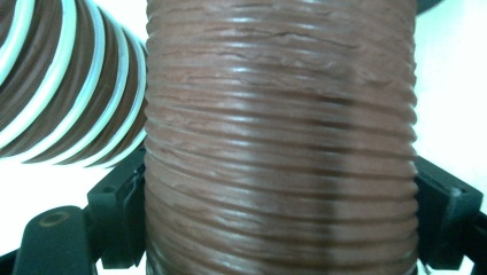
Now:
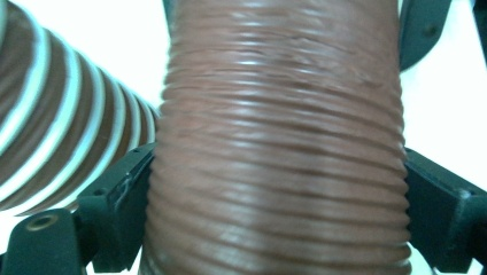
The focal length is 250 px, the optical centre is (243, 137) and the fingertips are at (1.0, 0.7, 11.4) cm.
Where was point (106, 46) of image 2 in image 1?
out of view
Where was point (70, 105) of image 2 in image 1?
[67, 47]
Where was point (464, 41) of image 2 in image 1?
out of view
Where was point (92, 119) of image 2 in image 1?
[93, 65]
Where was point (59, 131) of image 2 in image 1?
[57, 76]
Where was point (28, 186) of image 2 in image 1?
[29, 133]
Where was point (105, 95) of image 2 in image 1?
[106, 38]
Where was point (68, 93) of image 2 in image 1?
[63, 32]
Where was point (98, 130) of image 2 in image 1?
[100, 76]
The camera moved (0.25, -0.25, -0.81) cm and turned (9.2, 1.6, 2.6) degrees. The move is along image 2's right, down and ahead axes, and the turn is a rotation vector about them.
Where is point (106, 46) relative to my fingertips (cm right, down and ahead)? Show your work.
Same point in image 1: out of view, so can't triangulate
Depth by eye ≈ 22.9 cm
Right of the camera ≈ -12.7 cm
Down from the camera ≈ -8.5 cm
From the fingertips = (right, down, depth) − fingertips = (-12.7, -8.5, 22.9) − (1.0, 0.7, 11.4) = (-13.7, -9.2, 11.5) cm
Is that point where the fingertips would close? no
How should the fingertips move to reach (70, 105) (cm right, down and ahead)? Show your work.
Same point in image 1: (67, 47)
Lens distortion: small
Without the rotation = (67, 47) rotated by (-9.2, -1.6, -2.6) degrees = (61, 97)
Shift in x = 61 − 70 = -9 px, too small to triangulate
Depth by eye ≈ 9.7 cm
Right of the camera = (x − centre x) × depth ÷ focal length = (70 − 243) × 9.7 ÷ 250 = -6.7 cm
Down from the camera = (y − centre y) × depth ÷ focal length = (105 − 137) × 9.7 ÷ 250 = -1.2 cm
From the fingertips = (right, down, depth) − fingertips = (-6.7, -1.2, 9.7) − (1.0, 0.7, 11.4) = (-7.7, -1.9, -1.7) cm
Is that point where the fingertips would close? no
